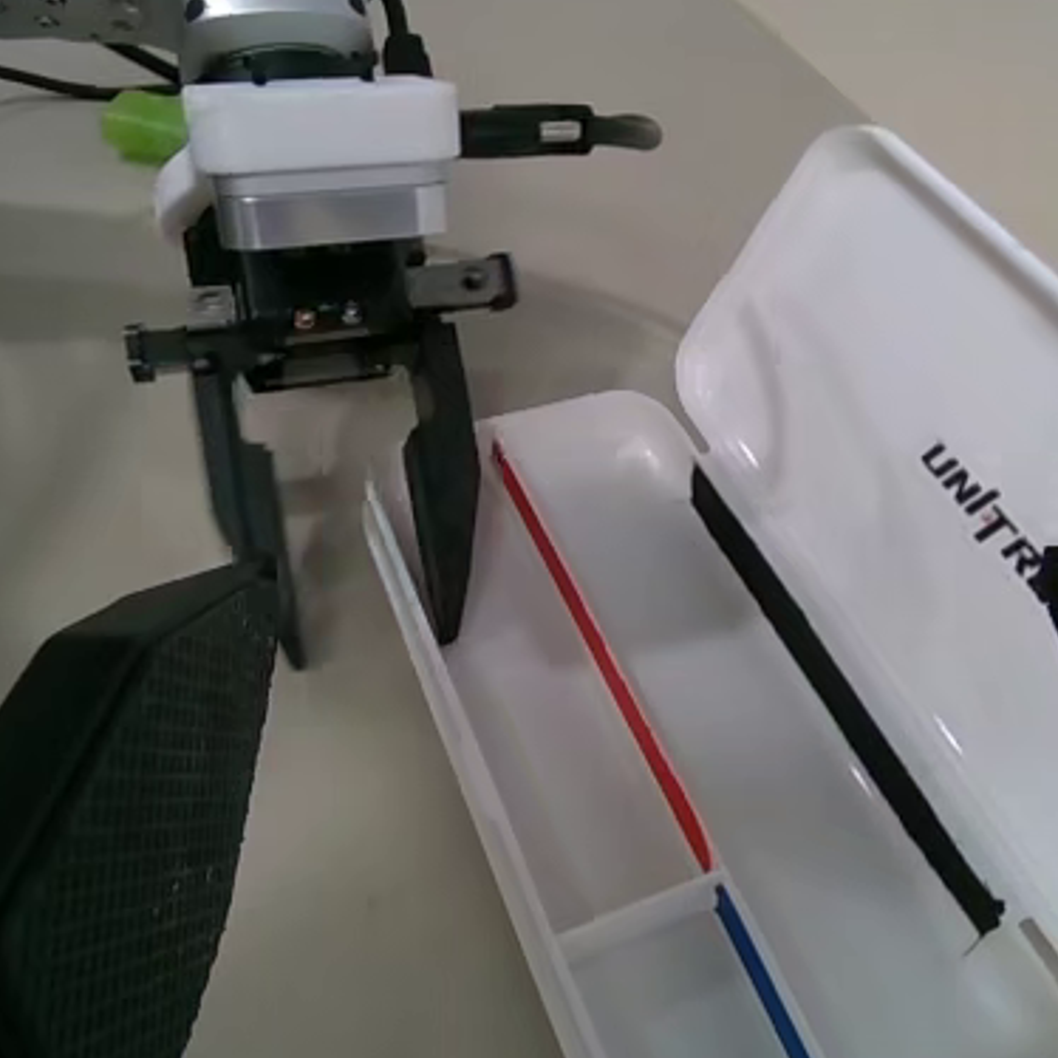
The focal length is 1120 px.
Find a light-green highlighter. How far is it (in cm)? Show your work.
Location: (145, 114)
Edges: (140, 164), (148, 93)
Size in the image = √((148 − 140)² + (164 − 93)²) = 71 px
Physical size ≈ 2.6 cm
Depth = focal length × physical size / size in the image = 1120 × 2.6 / 71 = 41.0 cm
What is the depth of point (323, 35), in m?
0.242
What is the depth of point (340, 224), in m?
0.212
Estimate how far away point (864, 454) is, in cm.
26.1
